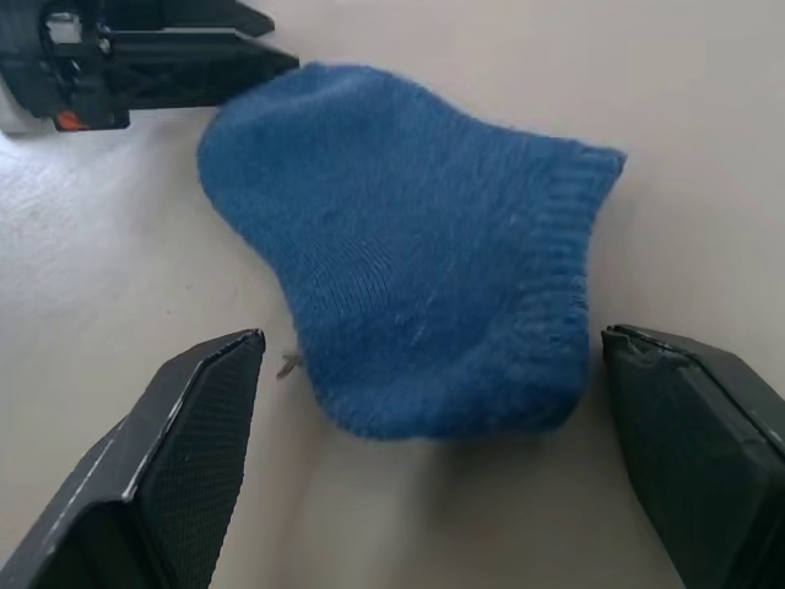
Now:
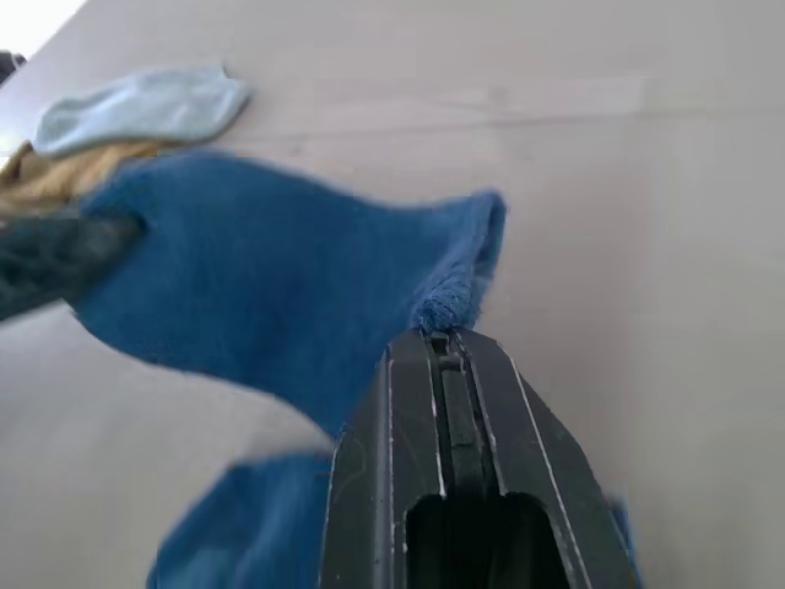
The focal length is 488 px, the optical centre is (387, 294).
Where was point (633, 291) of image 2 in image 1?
[769, 66]
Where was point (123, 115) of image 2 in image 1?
out of view
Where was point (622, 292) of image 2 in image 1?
[753, 68]
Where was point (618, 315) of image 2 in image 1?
[746, 91]
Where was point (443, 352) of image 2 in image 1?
on the gripper
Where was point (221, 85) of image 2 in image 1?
out of view
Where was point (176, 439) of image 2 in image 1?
[160, 233]
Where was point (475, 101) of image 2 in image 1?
out of view
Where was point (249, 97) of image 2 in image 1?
out of view
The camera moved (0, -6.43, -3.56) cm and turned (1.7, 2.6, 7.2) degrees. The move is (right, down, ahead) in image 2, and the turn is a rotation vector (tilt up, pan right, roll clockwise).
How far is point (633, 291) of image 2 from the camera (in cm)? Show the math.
In image 1: (769, 66)
Lens distortion: small
Without the rotation = (769, 66) rotated by (-1.7, -2.6, -7.2) degrees = (701, 48)
Shift in y = 48 − 291 = -243 px
Pixels from centre = 48 − 294 = -246 px
Depth = (focal length × move down − pixels from centre × move ahead) ÷ shift = (488 × (-6.43) − (-246) × (-3.56)) ÷ (-243) = (-3137.84 − 875.76) ÷ (-243) = -4013.6 ÷ (-243) = 16.5 cm
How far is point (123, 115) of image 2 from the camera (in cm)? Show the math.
In image 1: out of view, so can't triangulate
Depth by eye ≈ 33.4 cm
